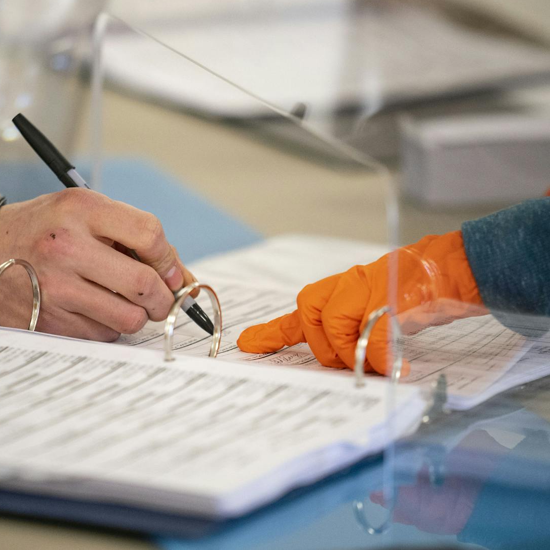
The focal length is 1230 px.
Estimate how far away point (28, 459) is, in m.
0.461
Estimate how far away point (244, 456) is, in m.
0.461
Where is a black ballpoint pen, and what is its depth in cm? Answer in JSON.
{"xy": [76, 180], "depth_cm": 65.2}
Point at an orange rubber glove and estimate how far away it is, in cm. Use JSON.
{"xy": [369, 293], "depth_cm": 56.4}
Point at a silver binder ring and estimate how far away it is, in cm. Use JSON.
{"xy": [175, 314], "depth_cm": 53.9}
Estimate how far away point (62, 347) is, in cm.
55.9
